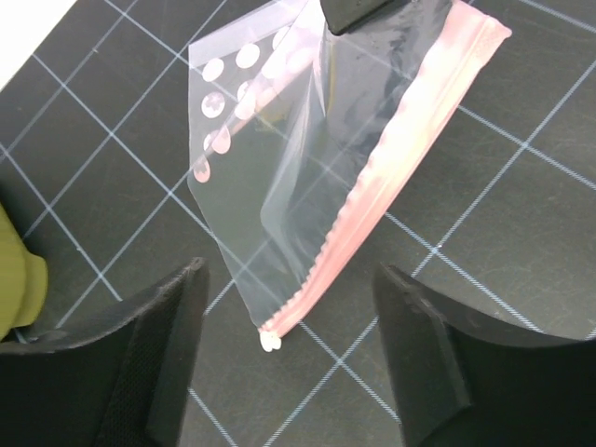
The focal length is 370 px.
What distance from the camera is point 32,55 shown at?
0.449 meters

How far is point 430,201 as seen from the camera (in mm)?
281

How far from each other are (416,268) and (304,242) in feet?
0.294

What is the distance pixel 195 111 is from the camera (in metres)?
0.361

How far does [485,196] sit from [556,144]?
6.3cm

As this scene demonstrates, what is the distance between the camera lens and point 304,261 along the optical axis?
0.295 meters

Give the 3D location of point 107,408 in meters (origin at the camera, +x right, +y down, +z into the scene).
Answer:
(-0.036, 0.035, 0.068)

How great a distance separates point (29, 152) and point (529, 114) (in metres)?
0.501

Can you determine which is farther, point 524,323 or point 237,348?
point 237,348

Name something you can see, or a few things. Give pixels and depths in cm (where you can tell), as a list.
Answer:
- zip-top bag (298,158): 31.5 cm
- zipper (391,177)

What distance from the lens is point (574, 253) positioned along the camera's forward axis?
247 millimetres

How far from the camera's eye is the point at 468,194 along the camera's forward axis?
0.274 m

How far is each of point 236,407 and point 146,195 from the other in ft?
0.690

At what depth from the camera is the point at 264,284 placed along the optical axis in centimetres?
30.2

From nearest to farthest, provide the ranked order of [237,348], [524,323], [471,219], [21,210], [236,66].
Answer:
1. [524,323]
2. [471,219]
3. [237,348]
4. [236,66]
5. [21,210]

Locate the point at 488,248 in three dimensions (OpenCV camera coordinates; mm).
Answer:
(137, 16, 262)

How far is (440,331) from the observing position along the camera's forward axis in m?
0.082

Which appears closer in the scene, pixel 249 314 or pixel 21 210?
pixel 249 314
